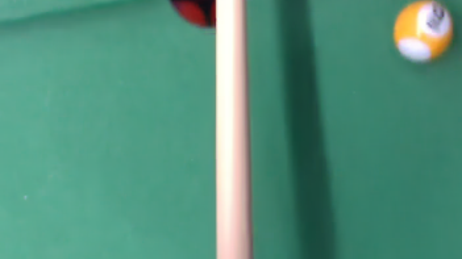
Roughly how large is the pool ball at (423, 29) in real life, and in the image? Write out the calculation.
Physical span: about 2.6 cm
Edge pixels: (423, 0), (423, 61)
Span in pixels = 61 - 0 = 61 px
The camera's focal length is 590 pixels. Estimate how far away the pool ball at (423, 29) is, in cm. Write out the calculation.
Distance = focal length * physical span / span in pixels = 590 * 2.6 / 61 = 25.1 cm
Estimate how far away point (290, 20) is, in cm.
28.0
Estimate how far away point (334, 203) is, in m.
0.298
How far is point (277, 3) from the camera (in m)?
0.278
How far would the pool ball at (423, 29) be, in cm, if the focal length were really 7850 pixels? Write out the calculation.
Distance = focal length * physical span / span in pixels = 7850 * 2.6 / 61 = 334.6 cm
